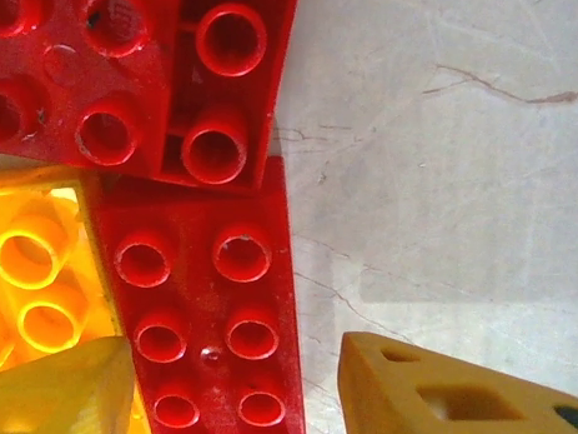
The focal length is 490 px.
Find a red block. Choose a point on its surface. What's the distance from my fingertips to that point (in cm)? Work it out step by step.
Where the fingertips would meet: pixel (235, 360), depth: about 9.3 cm
Red block: pixel (199, 260), depth: about 8.2 cm
Ahead = object depth - fingertip depth = 8.2 - 9.3 = -1.1 cm
Right of the fingertips: about -0.6 cm
Down from the fingertips: about -2.1 cm
Total distance = sqrt(ahead^2 + right^2 + down^2) = sqrt((-1.1)^2 + (-0.6)^2 + (-2.1)^2) = 2.4 cm
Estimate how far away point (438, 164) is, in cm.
9.3
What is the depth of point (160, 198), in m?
0.079
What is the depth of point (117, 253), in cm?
7.9
